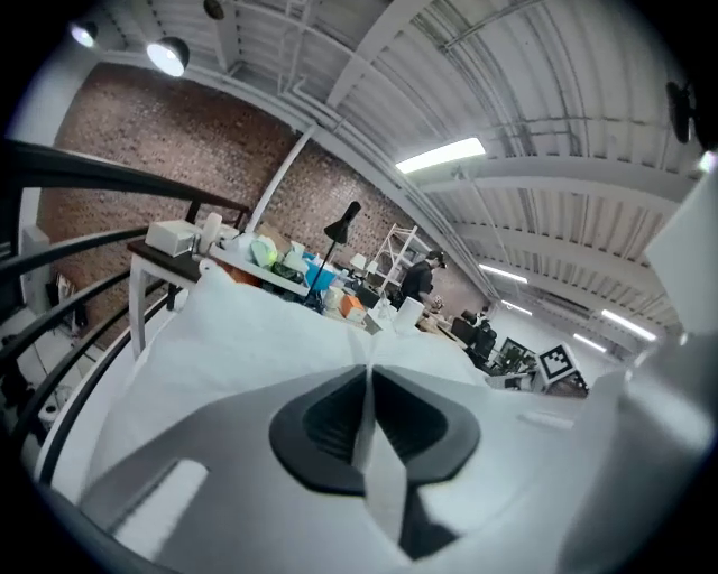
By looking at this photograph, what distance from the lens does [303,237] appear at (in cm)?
257.3

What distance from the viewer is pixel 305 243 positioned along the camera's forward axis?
103.18 inches

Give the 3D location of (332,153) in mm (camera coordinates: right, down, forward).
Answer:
(-494, -2066, 2293)

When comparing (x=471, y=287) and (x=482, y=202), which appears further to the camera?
(x=471, y=287)

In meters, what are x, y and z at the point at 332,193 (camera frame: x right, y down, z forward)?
(-0.503, -1.451, 2.545)

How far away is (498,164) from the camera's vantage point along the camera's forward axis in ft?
4.742

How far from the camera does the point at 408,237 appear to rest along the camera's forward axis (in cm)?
287.9

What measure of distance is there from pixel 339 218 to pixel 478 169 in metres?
2.165

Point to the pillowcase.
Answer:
(237, 335)

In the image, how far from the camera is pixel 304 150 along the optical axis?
84.01 inches

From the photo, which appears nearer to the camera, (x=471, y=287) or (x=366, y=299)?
(x=366, y=299)

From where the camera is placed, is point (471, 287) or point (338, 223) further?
point (471, 287)

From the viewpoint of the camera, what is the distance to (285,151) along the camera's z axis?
203.2 centimetres

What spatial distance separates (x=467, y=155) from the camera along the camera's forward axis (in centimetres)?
118.9

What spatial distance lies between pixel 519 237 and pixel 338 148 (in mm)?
3497

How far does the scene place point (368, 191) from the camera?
278.6cm

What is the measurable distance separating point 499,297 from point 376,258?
14.592 ft

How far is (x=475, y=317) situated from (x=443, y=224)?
1.985 meters
